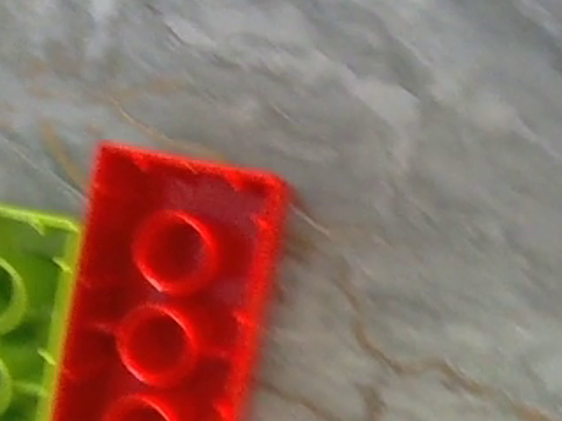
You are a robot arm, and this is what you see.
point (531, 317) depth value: 13 centimetres.
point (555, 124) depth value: 13 centimetres.
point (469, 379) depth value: 13 centimetres.
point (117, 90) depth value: 14 centimetres.
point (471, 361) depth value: 13 centimetres.
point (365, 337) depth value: 13 centimetres.
